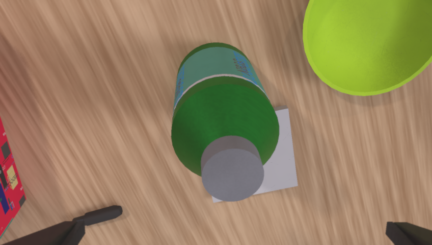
Compute the depth of the plug at column 100, row 215 in camera coordinates.
1) 13 cm 2) 21 cm 3) 54 cm 4) 34 cm
Answer:
4
Tell me how far into the scene the point at column 216, row 81 sits, measured from the camera.
1) 32 cm 2) 9 cm 3) 13 cm 4) 21 cm
Answer:
4
Quick one: depth of the bottle at column 223, row 122?
1) 19 cm 2) 8 cm 3) 28 cm 4) 13 cm
Answer:
1
Compare the depth of the point at column 397, row 153 and the bowl at column 368, row 43; which is closer to the camera?
1) the point at column 397, row 153 2) the bowl at column 368, row 43
Answer:
2
Of the point at column 174, row 133 and the point at column 22, row 112, which has the smaller depth?
1) the point at column 22, row 112 2) the point at column 174, row 133
Answer:
2
In this image, which is closer: the point at column 95, row 239 or the point at column 50, row 91?
1) the point at column 95, row 239 2) the point at column 50, row 91
Answer:
2
Along the viewing direction, how far away is the point at column 336, row 139?
1) 33 cm 2) 48 cm
Answer:
1
